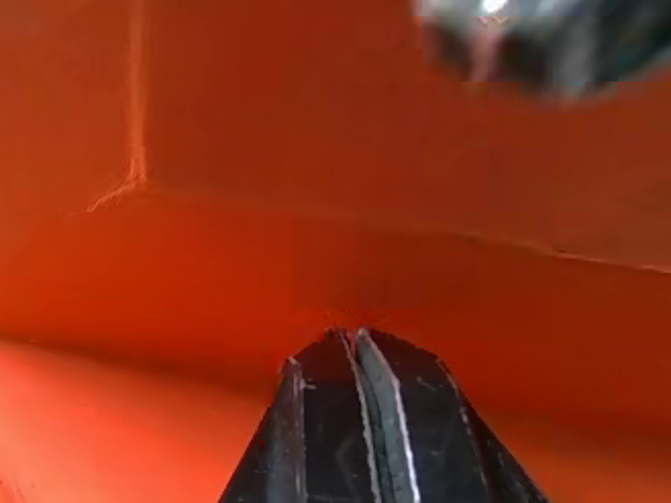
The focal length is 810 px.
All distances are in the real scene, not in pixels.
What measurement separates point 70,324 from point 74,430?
15mm

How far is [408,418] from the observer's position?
67 mm

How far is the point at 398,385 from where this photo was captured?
0.07m

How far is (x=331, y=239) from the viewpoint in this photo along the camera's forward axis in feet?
0.28

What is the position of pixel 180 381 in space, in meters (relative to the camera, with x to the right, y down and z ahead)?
(-0.020, 0.017, 0.104)

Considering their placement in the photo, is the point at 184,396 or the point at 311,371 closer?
the point at 311,371

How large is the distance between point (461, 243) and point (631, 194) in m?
0.02

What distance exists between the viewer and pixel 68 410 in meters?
0.10

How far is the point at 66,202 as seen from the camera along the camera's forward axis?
0.286ft

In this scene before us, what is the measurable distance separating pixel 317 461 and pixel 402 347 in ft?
0.06

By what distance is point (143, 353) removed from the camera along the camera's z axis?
105mm

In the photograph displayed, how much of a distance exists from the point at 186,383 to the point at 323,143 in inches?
1.66

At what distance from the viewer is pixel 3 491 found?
0.290 feet

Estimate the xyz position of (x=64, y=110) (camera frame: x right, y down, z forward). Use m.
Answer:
(-0.027, -0.014, 0.080)

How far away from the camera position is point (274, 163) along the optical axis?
80mm

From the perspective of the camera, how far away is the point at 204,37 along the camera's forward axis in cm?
7.3

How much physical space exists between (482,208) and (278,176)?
2.1cm

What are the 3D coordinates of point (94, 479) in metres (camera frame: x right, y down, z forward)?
(-0.028, 0.026, 0.089)

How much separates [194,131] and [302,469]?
1.38 inches
